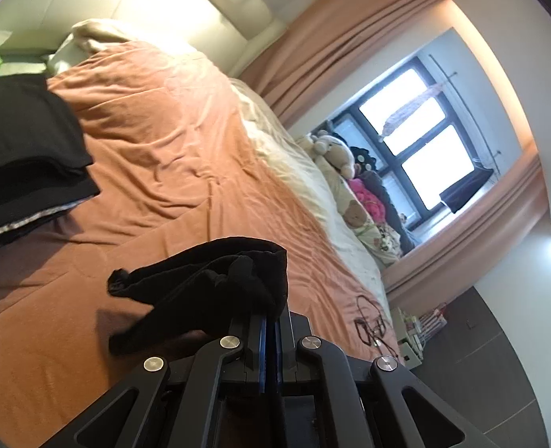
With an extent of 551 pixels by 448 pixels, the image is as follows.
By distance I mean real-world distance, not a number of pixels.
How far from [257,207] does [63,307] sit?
58.9 cm

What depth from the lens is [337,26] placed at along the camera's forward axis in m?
1.132

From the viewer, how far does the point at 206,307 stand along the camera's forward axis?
0.354 feet

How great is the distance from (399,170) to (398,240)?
2.958 ft

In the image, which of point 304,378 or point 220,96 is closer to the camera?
point 304,378

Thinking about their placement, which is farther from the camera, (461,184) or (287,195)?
(461,184)

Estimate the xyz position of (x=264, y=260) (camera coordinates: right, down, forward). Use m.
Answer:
(-0.005, 0.016, 0.109)

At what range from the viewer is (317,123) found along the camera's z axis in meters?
1.551

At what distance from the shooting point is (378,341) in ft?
2.650

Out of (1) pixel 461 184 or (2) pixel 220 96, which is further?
(1) pixel 461 184

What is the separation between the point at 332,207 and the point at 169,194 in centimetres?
99.5

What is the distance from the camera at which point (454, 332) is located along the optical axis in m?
1.470

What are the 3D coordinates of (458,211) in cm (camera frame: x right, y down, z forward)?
(162.4, -12.0, 171.8)

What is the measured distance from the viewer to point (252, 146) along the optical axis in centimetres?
88.8

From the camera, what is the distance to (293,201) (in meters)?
0.948

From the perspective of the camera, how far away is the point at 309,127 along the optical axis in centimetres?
157.2

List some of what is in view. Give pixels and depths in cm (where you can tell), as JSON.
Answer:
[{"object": "blanket", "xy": [170, 132], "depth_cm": 48.3}, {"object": "thin cable", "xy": [370, 325]}]

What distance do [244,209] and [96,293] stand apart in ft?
1.454
